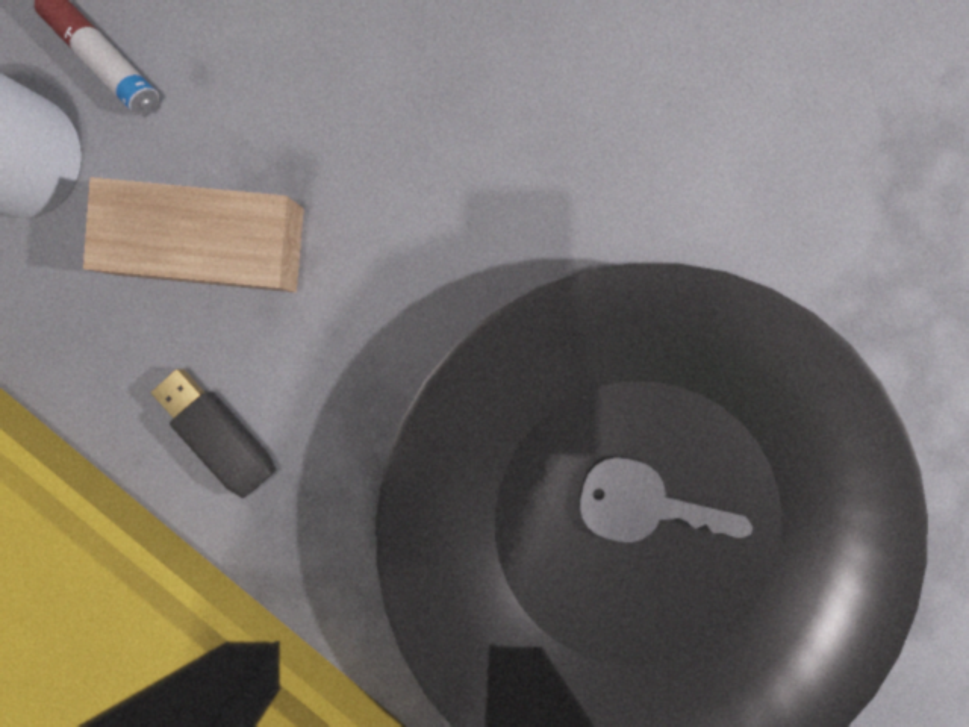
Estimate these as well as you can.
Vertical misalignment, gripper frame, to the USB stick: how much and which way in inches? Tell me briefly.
Roughly 0.7 inches up.
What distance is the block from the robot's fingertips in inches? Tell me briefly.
5.7 inches away.
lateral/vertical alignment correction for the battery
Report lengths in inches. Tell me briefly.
Shift 4.4 inches left and 5.5 inches up.
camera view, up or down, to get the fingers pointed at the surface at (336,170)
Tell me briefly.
It's up.
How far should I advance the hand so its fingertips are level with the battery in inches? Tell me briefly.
About 3.7 inches along the axis.
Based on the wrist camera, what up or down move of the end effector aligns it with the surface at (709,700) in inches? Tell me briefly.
Target offset 2.7 inches down.
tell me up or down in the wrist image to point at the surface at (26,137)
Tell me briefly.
Up.
